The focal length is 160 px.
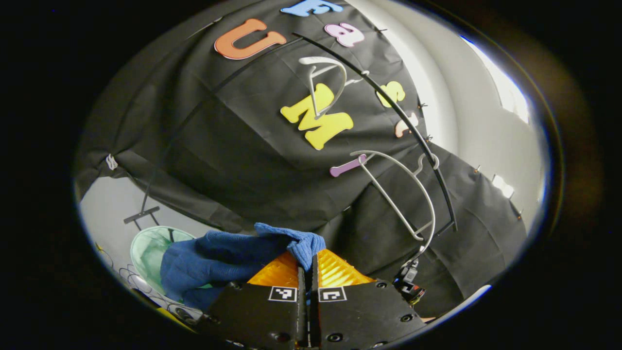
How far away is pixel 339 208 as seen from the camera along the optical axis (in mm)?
1067

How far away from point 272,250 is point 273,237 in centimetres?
1.6

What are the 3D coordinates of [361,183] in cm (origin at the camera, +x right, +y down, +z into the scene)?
(36.0, 3.7, 103.9)

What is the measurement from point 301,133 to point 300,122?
2.55 inches

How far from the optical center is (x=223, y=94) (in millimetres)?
481

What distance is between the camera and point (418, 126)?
0.90m

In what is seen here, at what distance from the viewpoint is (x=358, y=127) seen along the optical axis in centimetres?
77.0

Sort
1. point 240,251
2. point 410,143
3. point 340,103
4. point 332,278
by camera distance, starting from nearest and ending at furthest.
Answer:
point 332,278 < point 240,251 < point 340,103 < point 410,143

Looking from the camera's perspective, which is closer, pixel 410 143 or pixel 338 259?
pixel 338 259

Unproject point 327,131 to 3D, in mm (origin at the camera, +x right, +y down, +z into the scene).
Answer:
(87, -258, 729)

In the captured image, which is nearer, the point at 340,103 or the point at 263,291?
the point at 263,291

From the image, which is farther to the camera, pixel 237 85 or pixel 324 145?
pixel 324 145

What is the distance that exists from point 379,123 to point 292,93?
0.53m

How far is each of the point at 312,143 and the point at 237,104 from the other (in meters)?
0.41

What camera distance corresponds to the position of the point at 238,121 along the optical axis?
57.8cm

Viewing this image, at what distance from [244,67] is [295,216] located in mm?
999

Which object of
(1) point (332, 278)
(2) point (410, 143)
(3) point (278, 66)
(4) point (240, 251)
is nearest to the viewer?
(1) point (332, 278)

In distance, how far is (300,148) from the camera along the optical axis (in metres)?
0.75

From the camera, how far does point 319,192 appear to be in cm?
96.7

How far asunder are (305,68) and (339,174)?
0.69m

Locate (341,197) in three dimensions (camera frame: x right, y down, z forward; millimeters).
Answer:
(214, 147, 1021)

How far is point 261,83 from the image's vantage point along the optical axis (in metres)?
0.51

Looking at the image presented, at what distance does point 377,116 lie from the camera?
2.498 ft
